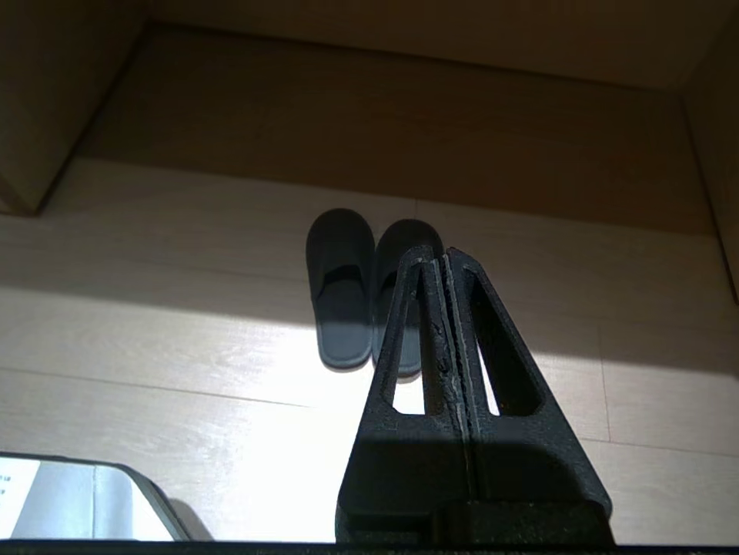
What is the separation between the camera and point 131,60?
1.02 metres

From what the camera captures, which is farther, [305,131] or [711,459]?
[305,131]

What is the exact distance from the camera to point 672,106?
3.301 ft

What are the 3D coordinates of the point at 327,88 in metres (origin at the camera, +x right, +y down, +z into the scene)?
(-0.084, -0.381, 1.001)

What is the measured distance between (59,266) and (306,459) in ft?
1.61

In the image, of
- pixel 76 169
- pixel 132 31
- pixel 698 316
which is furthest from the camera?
pixel 132 31

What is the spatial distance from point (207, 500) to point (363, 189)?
0.54m

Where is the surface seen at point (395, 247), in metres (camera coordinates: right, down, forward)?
(0.040, -0.046, 0.769)

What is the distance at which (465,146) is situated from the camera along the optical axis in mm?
937

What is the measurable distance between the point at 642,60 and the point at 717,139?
0.23 meters

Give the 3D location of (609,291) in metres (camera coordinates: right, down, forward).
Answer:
(0.395, 0.023, 0.790)

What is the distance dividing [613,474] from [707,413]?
0.18m

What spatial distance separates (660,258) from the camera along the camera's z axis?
821 mm

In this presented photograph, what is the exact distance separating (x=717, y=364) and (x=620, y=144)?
1.506 ft

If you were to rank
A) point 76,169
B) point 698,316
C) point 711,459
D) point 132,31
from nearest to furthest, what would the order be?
point 711,459
point 698,316
point 76,169
point 132,31

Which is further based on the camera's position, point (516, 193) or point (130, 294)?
point (516, 193)

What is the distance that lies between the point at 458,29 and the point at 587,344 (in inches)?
26.52

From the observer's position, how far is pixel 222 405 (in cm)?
69.3

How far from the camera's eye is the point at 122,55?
1.00 meters

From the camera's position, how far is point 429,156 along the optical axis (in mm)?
923

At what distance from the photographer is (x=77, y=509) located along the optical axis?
16.03 inches

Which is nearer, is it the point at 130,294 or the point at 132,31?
the point at 130,294

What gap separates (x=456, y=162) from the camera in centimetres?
91.7
